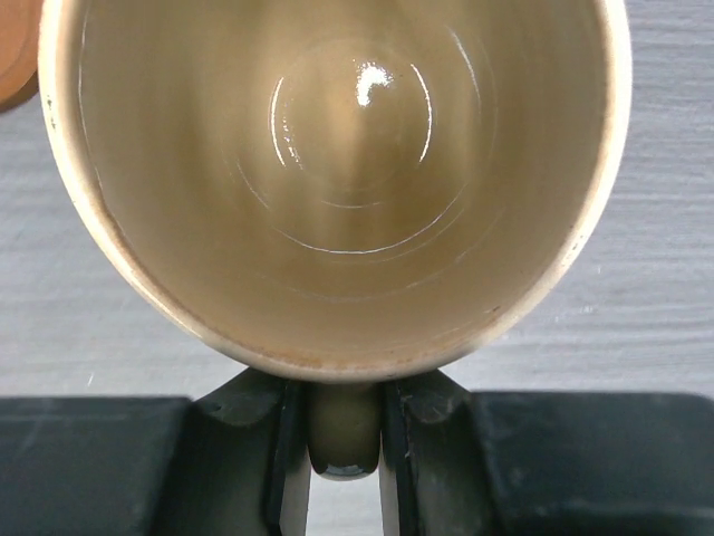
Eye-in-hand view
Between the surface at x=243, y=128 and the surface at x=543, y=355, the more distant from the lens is the surface at x=543, y=355.
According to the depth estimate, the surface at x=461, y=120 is 12.2 cm from the camera.
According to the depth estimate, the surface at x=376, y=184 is 14.0 cm from the camera.
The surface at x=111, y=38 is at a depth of 7.4 cm.
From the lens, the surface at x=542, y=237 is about 8.4 cm away.
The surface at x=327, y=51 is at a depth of 13.2 cm.
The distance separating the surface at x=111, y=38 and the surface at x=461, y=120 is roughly 8.6 cm.
